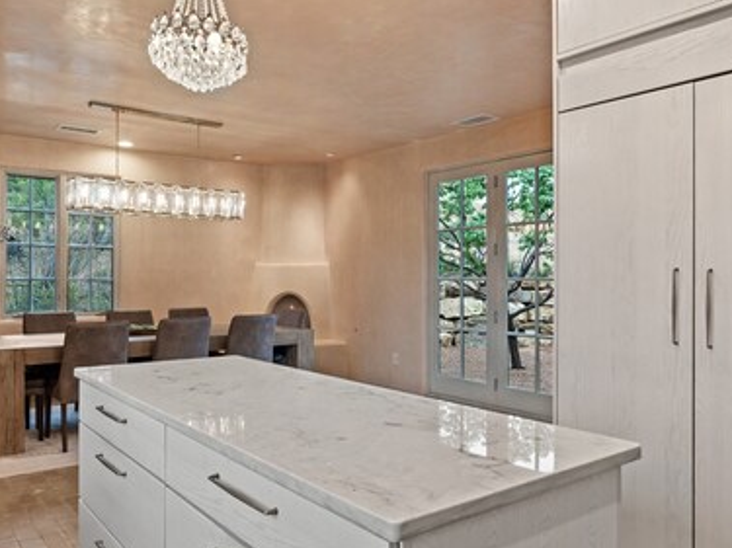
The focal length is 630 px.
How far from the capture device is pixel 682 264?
7.11 feet

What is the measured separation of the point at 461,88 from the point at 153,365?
3392 mm

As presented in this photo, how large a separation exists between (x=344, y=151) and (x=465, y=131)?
5.33 feet

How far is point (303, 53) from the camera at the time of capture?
404 cm

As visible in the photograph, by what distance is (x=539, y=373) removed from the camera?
5688 millimetres

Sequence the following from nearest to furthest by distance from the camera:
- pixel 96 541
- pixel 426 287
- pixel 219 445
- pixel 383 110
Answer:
pixel 219 445 < pixel 96 541 < pixel 383 110 < pixel 426 287

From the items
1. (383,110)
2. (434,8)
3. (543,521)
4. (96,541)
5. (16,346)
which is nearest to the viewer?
(543,521)

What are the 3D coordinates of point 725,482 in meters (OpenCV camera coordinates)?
(1.14, 0.67, 2.05)

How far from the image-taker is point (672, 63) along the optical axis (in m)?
2.19

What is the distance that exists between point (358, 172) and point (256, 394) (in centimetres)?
593

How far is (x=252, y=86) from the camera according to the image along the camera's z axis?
15.6 feet

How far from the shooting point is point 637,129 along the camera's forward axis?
229 centimetres

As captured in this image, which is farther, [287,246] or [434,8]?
[287,246]

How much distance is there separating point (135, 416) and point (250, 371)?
534 millimetres

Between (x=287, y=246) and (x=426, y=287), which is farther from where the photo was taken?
(x=287, y=246)

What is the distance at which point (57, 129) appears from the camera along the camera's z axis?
19.5 feet

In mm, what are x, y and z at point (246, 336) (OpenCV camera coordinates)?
(-984, 515, 5143)

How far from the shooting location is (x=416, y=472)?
1.16 meters

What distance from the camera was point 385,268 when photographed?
7.17m

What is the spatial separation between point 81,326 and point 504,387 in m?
3.76

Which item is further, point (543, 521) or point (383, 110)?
point (383, 110)

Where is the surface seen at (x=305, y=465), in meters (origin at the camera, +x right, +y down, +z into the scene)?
(-0.12, 0.37, 1.20)

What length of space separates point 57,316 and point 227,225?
8.57 feet
